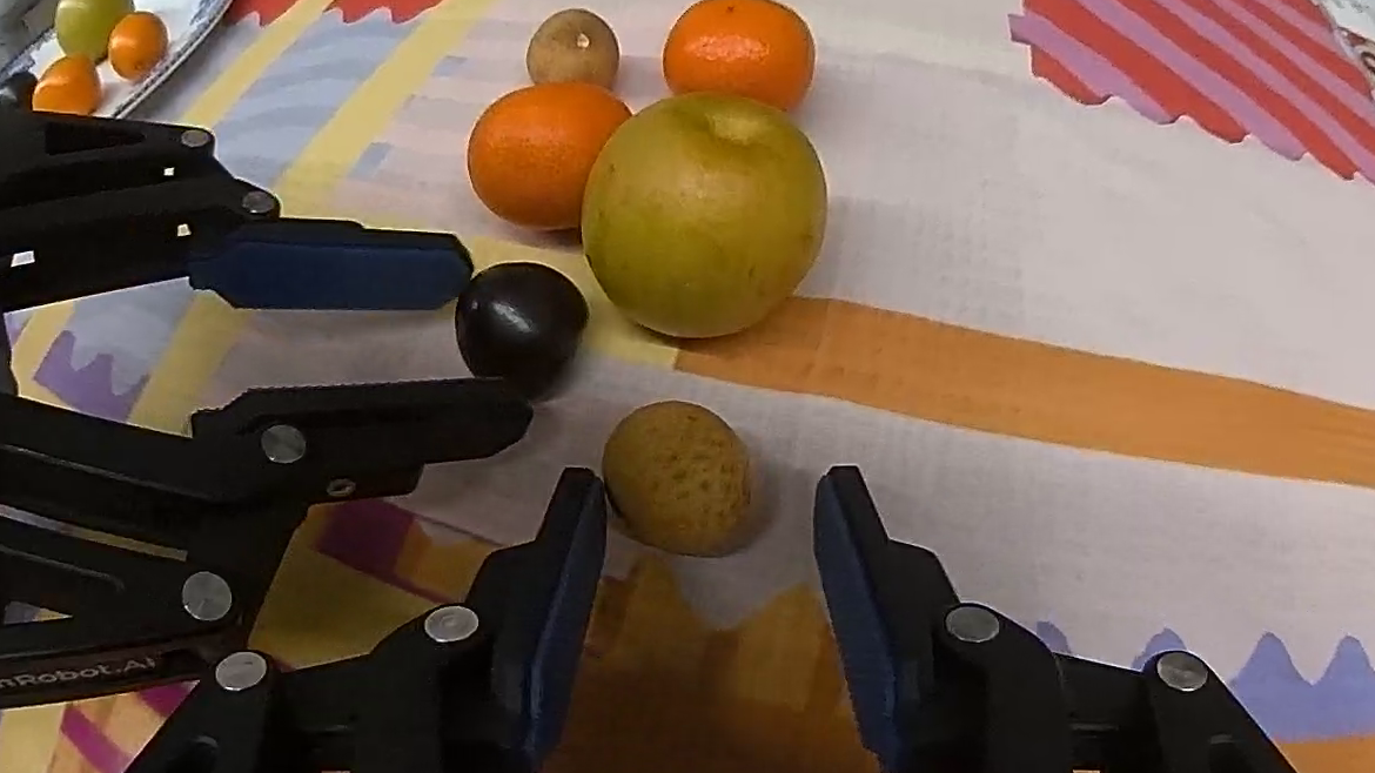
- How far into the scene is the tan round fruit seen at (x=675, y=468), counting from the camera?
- The camera is 11.6 cm from the tan round fruit seen at (x=675, y=468).
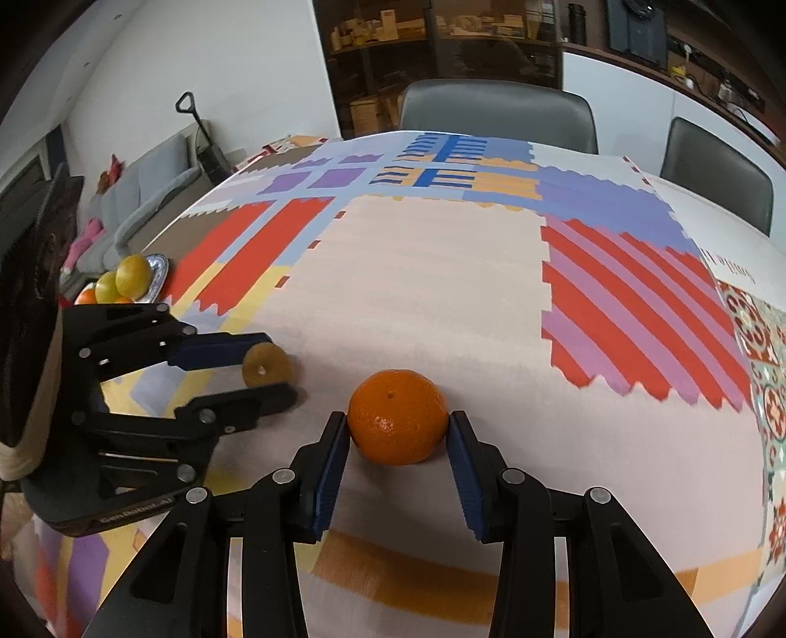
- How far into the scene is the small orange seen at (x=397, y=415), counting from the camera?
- The camera is 10.2 cm from the small orange seen at (x=397, y=415).
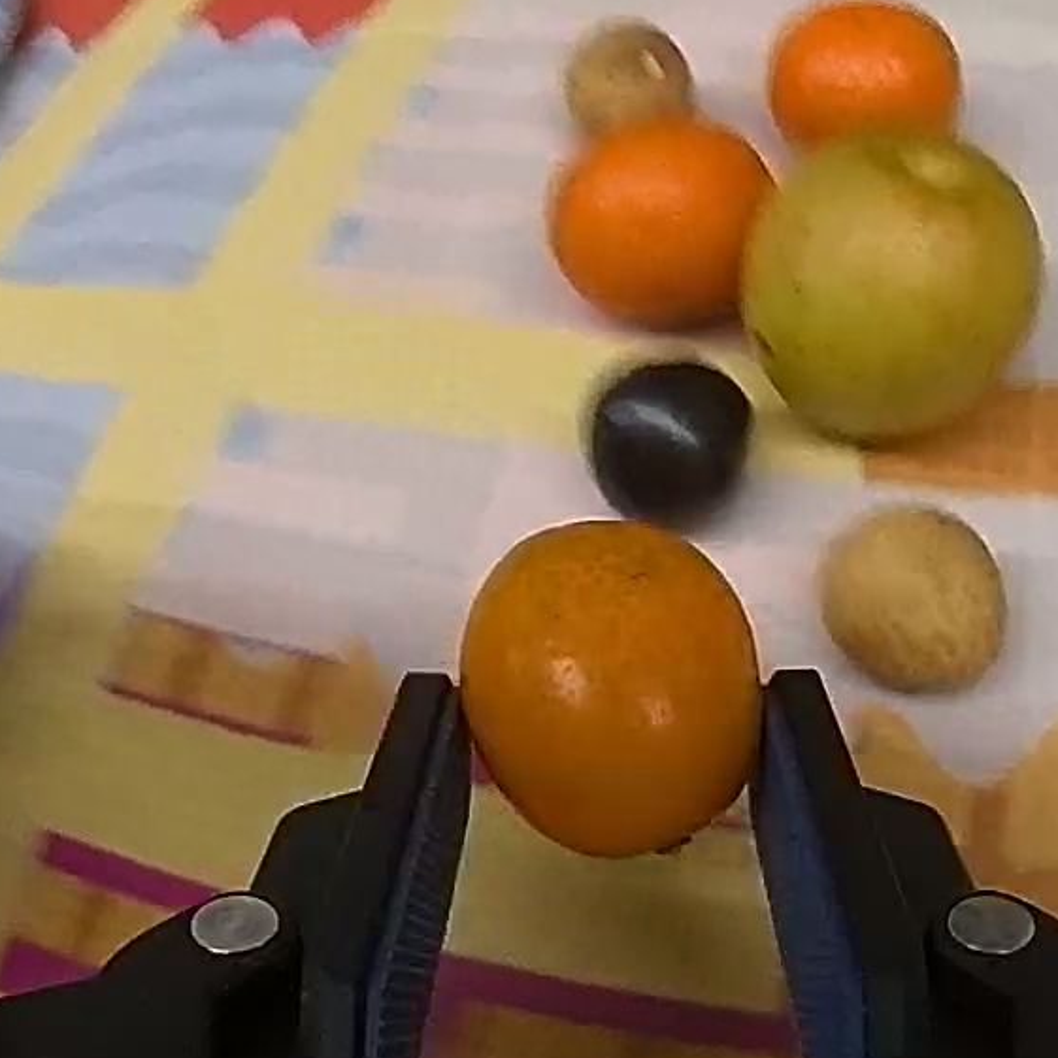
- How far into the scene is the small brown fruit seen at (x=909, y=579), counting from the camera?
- The camera is 15.1 cm from the small brown fruit seen at (x=909, y=579).
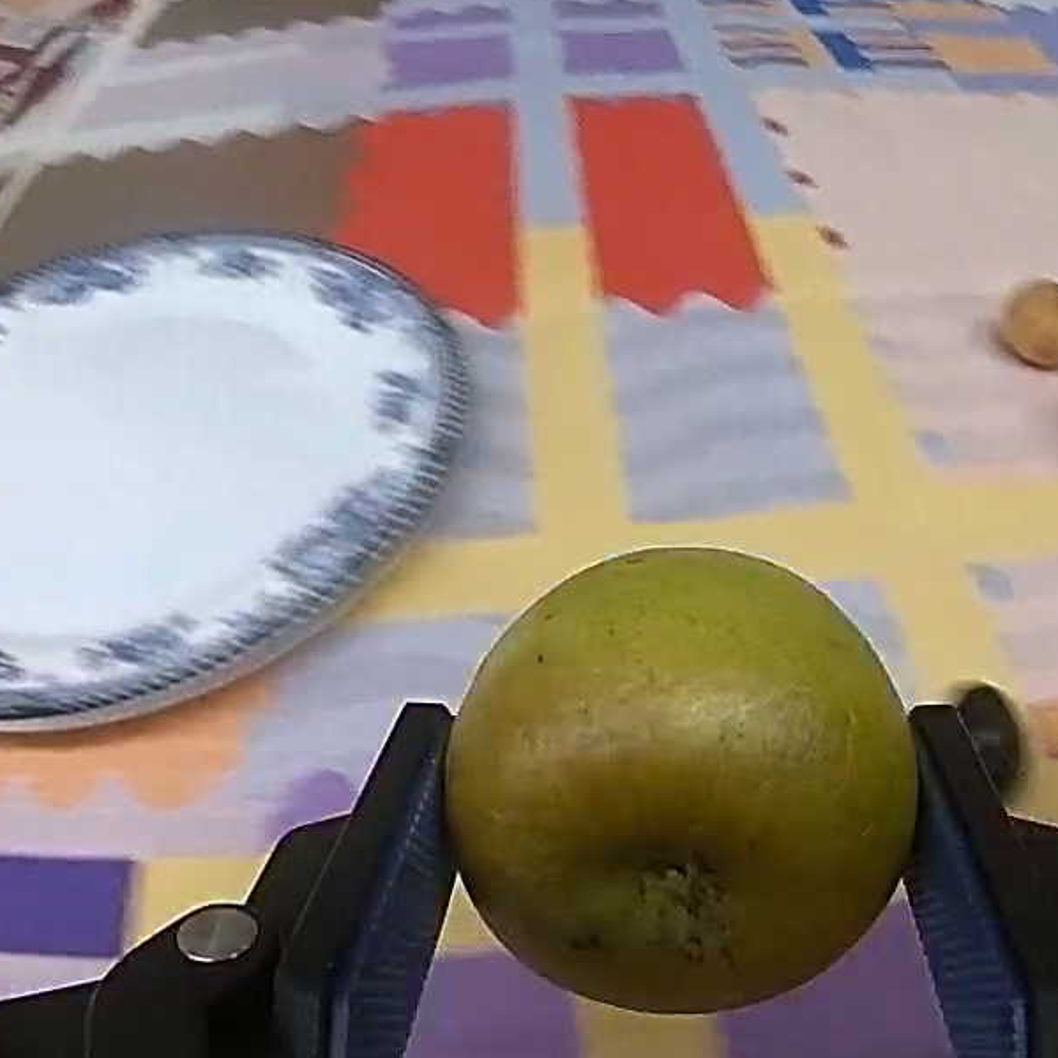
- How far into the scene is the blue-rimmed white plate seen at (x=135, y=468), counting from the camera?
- The camera is 28.8 cm from the blue-rimmed white plate seen at (x=135, y=468).
